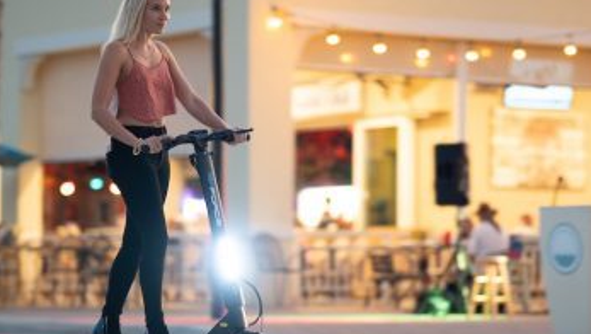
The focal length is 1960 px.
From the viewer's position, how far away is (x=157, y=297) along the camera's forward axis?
31.3 feet

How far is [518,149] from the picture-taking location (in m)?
28.9

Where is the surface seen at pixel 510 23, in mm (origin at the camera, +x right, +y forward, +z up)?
(2920, 26690, 1958)

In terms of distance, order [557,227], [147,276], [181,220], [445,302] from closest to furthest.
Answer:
[147,276] < [557,227] < [445,302] < [181,220]

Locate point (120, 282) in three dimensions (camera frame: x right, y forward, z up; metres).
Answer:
(-0.86, 9.63, -0.57)

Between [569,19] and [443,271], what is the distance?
195 inches

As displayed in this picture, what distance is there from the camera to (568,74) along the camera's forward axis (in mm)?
27611

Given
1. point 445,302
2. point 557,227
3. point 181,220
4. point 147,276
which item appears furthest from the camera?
point 181,220

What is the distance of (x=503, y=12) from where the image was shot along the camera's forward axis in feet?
87.5

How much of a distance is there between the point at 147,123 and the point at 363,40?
16548 millimetres

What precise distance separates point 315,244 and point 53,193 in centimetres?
458

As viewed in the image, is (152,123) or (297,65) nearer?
(152,123)

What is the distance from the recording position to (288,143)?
2543 cm

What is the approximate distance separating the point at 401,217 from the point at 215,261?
19.9 metres

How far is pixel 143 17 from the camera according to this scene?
9684 mm

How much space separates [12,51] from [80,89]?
127 cm

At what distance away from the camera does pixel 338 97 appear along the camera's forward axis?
95.9 feet

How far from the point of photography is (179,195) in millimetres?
27957

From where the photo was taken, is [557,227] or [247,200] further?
[247,200]

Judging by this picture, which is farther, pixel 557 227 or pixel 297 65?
pixel 297 65

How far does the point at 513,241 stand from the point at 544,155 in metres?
5.03

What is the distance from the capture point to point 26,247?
2604 centimetres

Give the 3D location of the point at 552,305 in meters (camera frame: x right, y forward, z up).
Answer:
(2.05, 15.56, -1.10)
